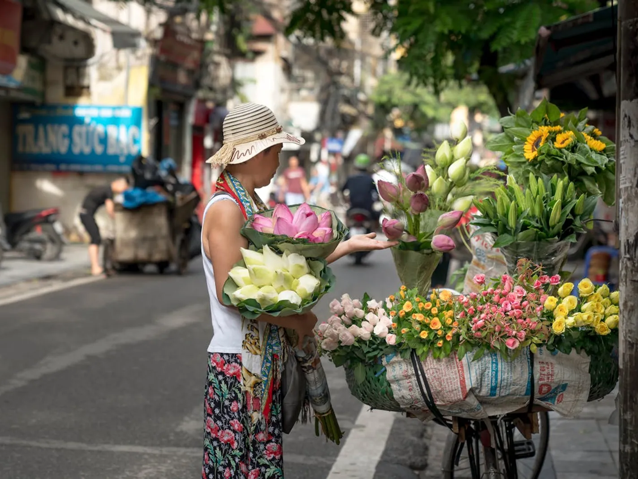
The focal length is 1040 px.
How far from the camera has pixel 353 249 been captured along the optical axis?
11.5ft

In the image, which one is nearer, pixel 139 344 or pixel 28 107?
pixel 139 344

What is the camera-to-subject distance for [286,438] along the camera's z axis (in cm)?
634

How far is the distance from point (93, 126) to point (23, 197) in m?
2.16

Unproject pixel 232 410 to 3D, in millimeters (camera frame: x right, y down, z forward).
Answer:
(-282, 560, 3415)

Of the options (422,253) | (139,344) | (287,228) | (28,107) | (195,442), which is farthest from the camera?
(28,107)

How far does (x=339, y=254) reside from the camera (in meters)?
3.51

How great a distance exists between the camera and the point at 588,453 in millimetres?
5788

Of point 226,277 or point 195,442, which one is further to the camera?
point 195,442

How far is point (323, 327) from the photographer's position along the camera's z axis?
368cm

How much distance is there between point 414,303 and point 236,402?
699 millimetres

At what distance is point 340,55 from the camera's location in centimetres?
4543

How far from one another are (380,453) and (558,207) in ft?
8.78

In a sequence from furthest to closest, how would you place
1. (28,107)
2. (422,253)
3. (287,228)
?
(28,107), (422,253), (287,228)

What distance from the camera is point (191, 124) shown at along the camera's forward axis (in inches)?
1108

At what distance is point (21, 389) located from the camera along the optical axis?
24.2 ft

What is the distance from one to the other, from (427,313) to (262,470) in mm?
761

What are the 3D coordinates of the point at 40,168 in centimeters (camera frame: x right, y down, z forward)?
(-574, -147, 2154)

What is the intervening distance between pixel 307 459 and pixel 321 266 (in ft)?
9.02

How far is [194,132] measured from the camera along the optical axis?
29.6 m

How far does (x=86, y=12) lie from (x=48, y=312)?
835 cm

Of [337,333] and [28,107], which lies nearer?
[337,333]

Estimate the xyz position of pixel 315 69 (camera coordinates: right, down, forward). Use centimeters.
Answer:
(-15, -751, 4616)
